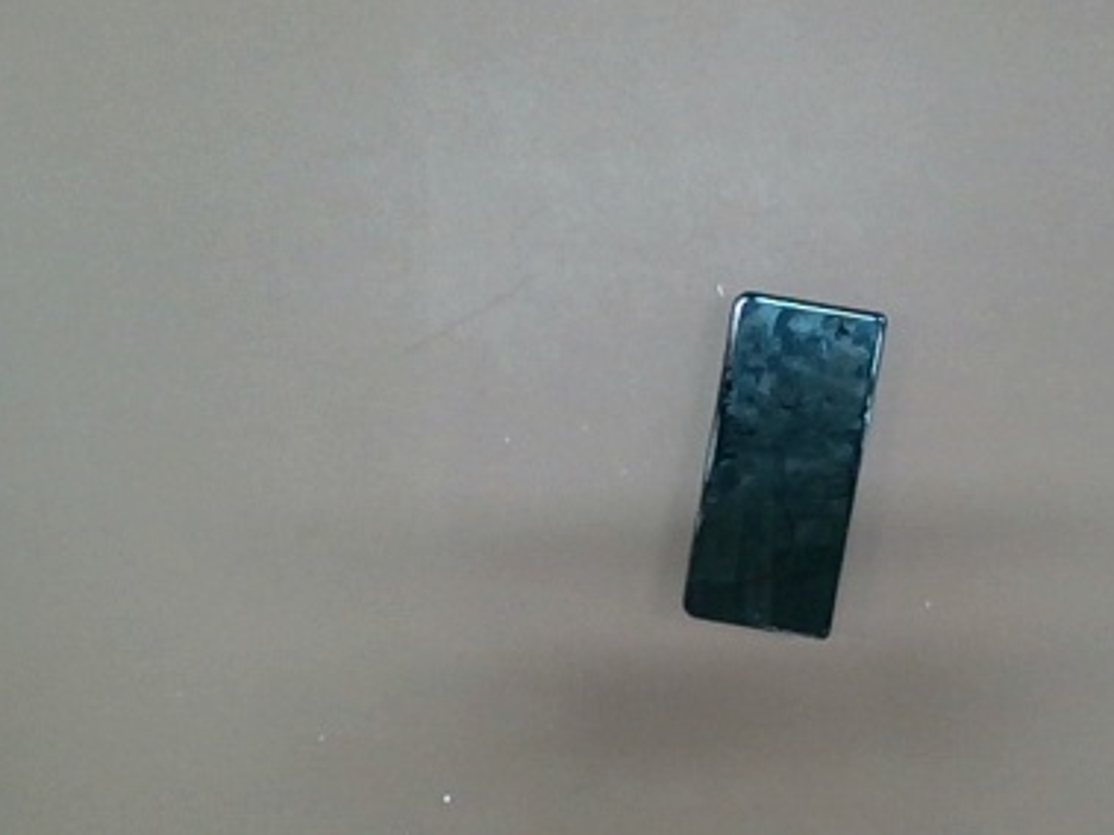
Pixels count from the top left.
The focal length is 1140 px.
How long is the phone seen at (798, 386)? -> Roughly 15.6 centimetres at its longest.
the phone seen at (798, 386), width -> It measures about 6.9 centimetres.
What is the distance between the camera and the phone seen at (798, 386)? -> Somewhere near 53.4 centimetres.
